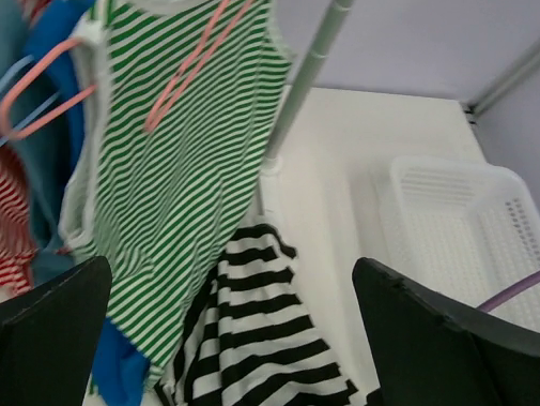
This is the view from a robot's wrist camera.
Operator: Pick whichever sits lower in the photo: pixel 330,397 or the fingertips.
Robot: pixel 330,397
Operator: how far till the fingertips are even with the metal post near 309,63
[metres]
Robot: about 0.361 m
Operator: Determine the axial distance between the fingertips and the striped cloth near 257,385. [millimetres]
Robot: about 89 mm
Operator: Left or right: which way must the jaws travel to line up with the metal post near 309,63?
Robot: right
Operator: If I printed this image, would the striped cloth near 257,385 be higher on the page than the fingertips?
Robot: no
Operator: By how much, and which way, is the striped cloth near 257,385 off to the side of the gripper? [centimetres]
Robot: 2.1 cm right
